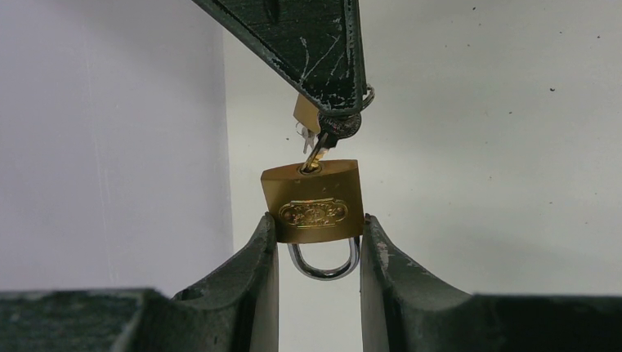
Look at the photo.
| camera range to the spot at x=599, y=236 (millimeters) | 277 |
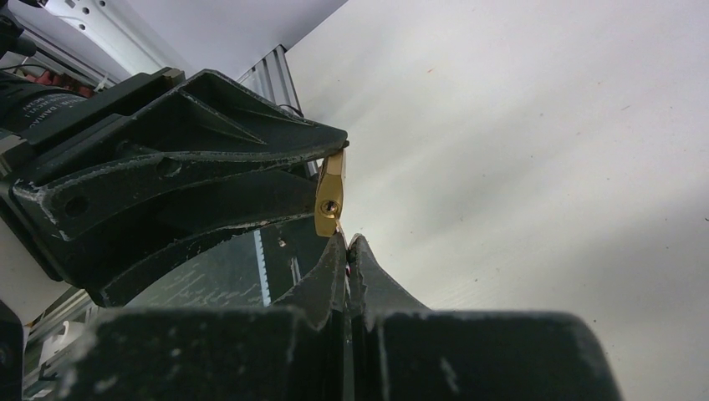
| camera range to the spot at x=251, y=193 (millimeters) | 186 |
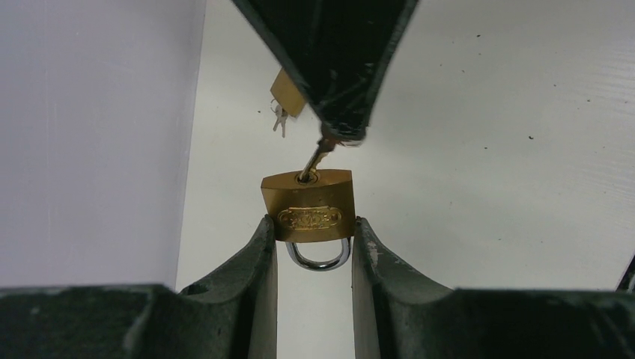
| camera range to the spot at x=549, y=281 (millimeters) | 287 |
